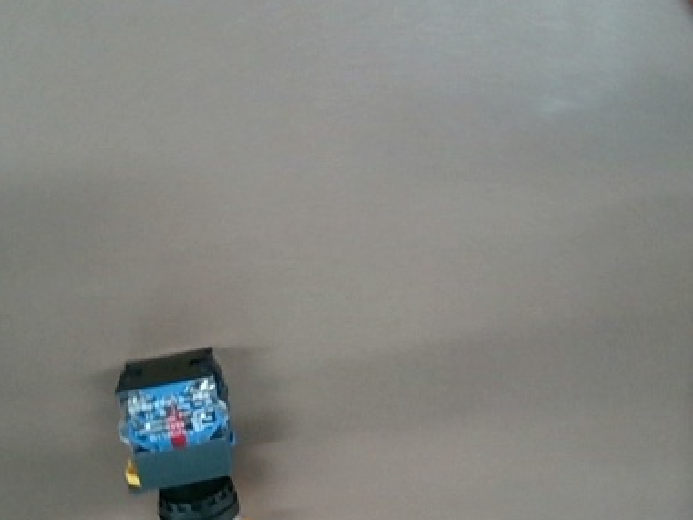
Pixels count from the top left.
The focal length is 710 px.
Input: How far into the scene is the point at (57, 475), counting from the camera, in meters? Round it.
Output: 0.26 m
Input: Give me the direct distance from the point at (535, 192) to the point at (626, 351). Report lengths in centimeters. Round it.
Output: 8 cm
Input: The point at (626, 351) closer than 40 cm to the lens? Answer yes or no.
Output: yes
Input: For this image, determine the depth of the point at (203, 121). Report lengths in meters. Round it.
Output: 0.24 m
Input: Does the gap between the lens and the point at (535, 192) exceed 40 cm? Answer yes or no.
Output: no
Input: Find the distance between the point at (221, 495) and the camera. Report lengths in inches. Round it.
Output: 10 in
